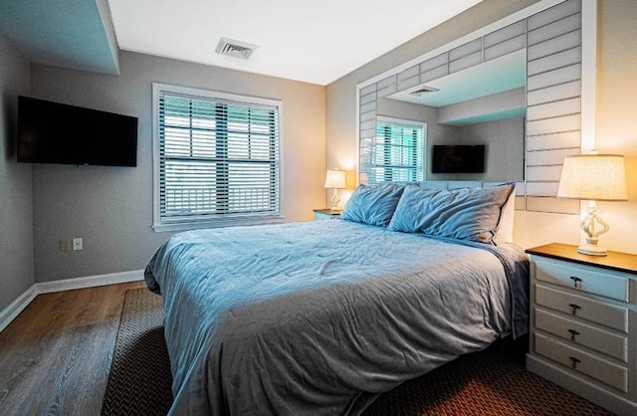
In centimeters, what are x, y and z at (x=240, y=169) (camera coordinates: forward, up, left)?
(410, 50, 101)

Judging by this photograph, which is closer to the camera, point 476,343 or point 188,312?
point 188,312

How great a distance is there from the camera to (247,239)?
7.38ft

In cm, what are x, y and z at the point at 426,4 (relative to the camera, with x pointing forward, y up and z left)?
(255, 164, -87)

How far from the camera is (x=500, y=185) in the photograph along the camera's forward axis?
2275 millimetres

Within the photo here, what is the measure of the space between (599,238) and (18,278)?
438 cm

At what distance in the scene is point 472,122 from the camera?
267cm

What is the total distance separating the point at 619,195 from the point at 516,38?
1.34m

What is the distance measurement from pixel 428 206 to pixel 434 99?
1185mm

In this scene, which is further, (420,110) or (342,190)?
(342,190)

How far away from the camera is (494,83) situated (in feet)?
8.16

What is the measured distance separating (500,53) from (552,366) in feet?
7.01

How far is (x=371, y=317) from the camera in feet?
4.16

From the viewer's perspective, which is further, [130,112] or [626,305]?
[130,112]

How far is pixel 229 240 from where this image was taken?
7.19 feet

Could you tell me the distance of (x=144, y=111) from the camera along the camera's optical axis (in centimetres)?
350

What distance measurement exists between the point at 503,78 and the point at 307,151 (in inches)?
103

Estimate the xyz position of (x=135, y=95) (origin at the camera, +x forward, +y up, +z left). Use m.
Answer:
(3.44, 1.23, 1.99)

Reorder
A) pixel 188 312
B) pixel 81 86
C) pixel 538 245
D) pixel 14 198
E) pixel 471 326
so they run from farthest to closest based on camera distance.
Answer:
pixel 81 86, pixel 14 198, pixel 538 245, pixel 471 326, pixel 188 312

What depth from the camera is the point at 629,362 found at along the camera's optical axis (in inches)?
57.8

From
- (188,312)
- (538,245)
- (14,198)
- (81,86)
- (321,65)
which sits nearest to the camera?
(188,312)

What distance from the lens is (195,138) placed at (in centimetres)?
380

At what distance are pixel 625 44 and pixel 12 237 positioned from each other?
4.50 meters
